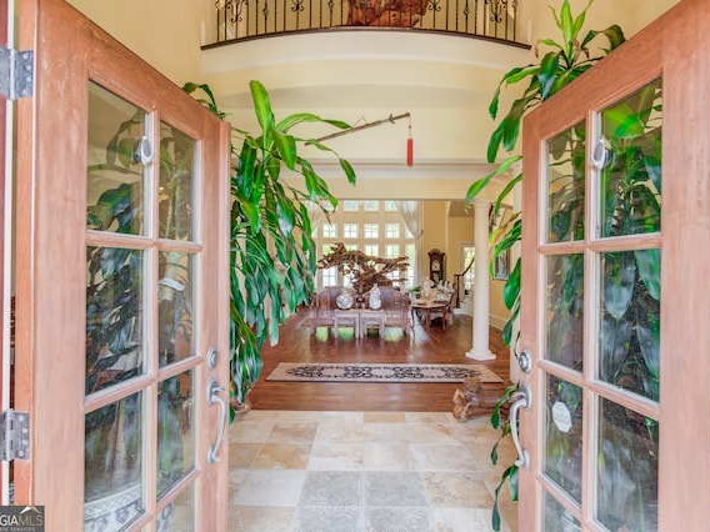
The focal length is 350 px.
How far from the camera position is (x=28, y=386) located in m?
0.68

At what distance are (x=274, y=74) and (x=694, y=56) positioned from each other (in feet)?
9.28

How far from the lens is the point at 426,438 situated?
2636 mm

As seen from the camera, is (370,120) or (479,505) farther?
(370,120)

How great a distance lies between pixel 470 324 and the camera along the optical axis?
7.80m

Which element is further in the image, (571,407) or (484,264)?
(484,264)

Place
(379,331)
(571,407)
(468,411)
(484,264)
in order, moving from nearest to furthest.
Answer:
(571,407)
(468,411)
(484,264)
(379,331)

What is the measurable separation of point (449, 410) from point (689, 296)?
2829 millimetres

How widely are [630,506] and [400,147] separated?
3023 millimetres

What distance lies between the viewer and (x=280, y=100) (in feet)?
10.0

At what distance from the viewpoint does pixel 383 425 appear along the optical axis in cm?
288

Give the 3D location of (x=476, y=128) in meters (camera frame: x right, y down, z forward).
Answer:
(1.16, -1.31, 3.28)

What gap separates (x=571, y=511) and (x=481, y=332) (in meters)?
4.17

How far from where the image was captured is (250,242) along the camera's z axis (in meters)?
1.67

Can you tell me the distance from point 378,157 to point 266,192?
194 cm

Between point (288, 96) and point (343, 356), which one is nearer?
point (288, 96)

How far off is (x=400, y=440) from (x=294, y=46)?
318 centimetres

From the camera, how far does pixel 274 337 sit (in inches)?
66.7

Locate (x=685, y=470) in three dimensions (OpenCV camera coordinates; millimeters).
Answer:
(674, 416, 695)

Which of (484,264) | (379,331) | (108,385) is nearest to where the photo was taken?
(108,385)

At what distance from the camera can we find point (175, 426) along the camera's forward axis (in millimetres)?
1123

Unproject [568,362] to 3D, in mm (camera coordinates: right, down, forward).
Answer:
(668, 303, 1078)

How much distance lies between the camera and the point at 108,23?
1.82 m
